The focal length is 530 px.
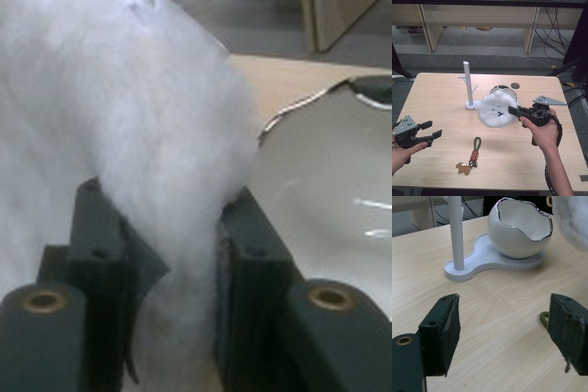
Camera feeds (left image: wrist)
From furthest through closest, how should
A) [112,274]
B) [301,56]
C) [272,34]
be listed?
[272,34] > [301,56] > [112,274]

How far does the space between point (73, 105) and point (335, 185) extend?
21.9cm

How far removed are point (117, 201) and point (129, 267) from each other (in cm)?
1.1

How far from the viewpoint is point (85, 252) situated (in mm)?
76

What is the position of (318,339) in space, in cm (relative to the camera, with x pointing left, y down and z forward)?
(-1.4, 1.7, 6.6)

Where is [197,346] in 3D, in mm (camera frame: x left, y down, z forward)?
(0, 25, 90)

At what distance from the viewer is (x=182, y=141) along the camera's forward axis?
8.7cm

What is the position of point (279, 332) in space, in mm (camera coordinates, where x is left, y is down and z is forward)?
(-11, 19, 78)

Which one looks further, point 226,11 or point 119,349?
point 226,11

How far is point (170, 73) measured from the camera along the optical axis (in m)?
0.088

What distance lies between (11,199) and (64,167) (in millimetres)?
38

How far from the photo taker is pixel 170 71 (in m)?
0.088

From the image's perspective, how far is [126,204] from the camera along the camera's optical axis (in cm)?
8.7

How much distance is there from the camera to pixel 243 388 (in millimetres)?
84

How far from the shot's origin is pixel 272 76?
20.48 inches

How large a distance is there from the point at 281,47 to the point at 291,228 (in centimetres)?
174.6

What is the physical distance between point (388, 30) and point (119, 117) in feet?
6.499

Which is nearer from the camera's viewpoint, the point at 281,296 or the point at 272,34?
the point at 281,296

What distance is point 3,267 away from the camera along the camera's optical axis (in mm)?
156

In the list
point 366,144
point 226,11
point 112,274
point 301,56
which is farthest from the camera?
point 226,11

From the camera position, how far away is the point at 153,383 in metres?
0.092

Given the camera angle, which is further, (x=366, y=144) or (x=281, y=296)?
(x=366, y=144)

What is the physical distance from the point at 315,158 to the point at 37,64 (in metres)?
0.217
